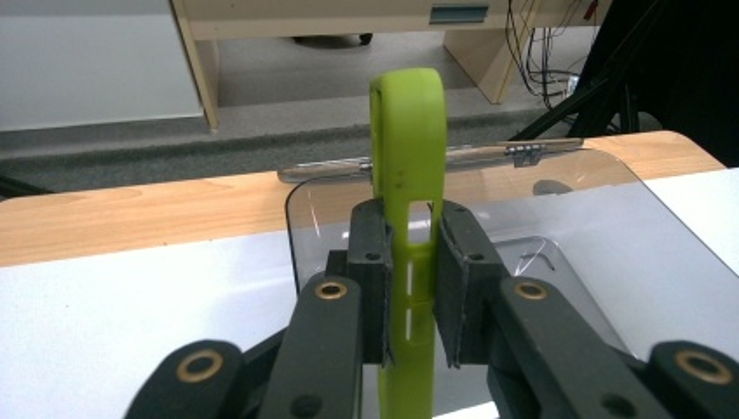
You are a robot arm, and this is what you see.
The estimated depth of the spot at pixel column 567, row 224 from the camera is 32.8 cm.
The distance from the camera to the spot at pixel column 119, row 170 is 125.1 cm.
The distance from the camera to the spot at pixel column 574, row 247 is 32.8 cm.
By my estimate, the spot at pixel column 567, row 79 is 177.7 cm from the camera.
